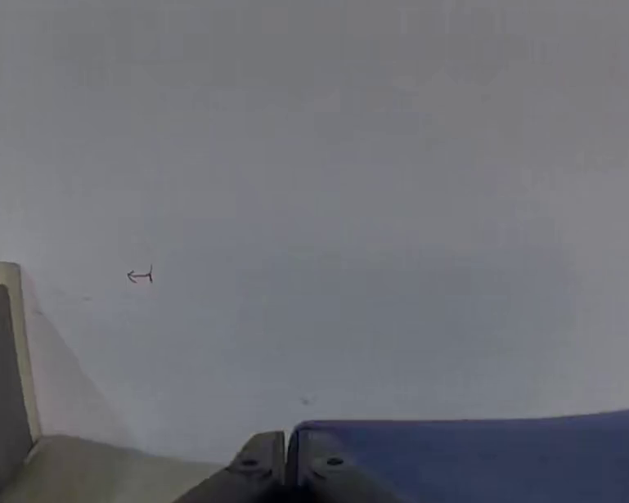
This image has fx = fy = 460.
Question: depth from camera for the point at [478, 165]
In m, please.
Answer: I'd estimate 0.725 m.

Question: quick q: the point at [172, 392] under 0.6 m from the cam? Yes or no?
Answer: no

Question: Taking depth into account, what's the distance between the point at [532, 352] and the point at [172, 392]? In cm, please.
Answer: The distance is about 68.7 cm.

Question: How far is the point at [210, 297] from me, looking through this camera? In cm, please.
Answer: I'd estimate 78.8 cm.

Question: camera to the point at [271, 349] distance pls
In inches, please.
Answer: 32.0 in or so.

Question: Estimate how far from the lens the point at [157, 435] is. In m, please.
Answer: It's 0.866 m away.

